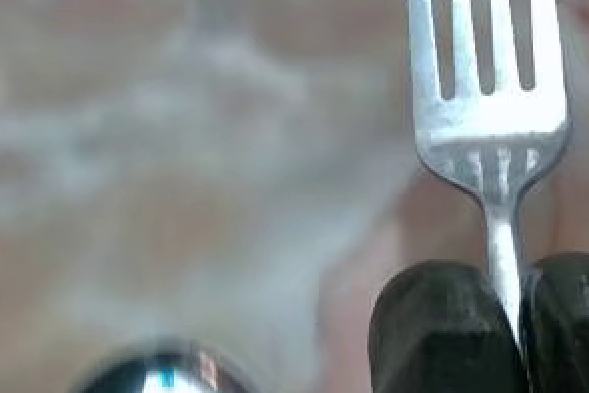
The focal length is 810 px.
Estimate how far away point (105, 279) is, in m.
0.15
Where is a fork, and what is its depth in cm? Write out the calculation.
Position in the image: (491, 141)
Endpoints: (412, 111), (566, 98)
Span in pixels = sqrt((566 - 412)^2 + (111 - 98)^2) = 155 px
Actual span: about 2.5 cm
Depth = focal length * actual span / span in pixels = 810 * 2.5 / 155 = 13.1 cm
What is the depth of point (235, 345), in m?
0.14
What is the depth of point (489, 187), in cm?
12.6
